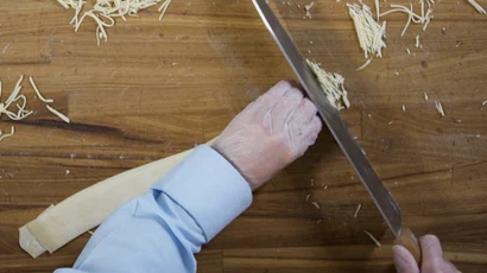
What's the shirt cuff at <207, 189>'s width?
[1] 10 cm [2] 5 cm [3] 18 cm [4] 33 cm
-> 1
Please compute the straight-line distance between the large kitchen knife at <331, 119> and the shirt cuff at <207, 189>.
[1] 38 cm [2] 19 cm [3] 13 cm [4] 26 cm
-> 2
